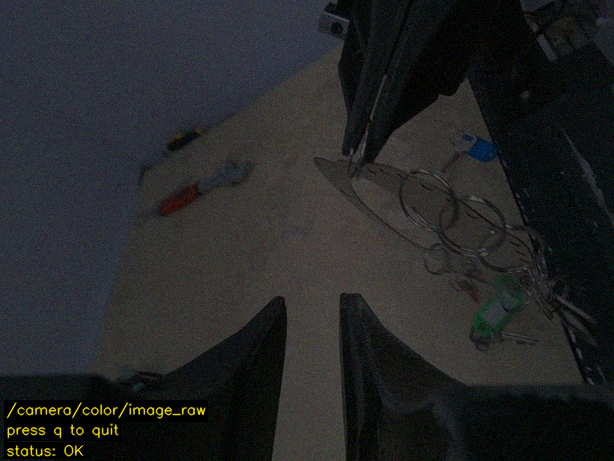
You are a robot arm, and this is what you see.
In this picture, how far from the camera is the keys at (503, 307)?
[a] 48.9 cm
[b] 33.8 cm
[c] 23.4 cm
b
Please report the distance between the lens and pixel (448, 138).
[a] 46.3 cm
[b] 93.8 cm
a
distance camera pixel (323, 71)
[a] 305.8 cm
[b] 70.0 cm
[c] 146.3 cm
b
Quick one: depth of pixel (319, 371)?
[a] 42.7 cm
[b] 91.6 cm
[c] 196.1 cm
a
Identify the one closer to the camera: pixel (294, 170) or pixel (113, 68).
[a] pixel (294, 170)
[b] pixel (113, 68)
a
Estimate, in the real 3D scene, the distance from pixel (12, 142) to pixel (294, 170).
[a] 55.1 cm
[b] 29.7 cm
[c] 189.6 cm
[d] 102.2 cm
a
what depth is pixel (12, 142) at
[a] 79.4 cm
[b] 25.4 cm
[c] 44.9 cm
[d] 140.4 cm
a
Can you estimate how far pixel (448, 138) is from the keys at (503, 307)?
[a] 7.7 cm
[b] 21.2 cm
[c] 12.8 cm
b
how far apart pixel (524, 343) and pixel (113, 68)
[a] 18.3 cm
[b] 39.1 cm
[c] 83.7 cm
c
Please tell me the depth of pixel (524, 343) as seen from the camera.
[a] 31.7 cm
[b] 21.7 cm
a
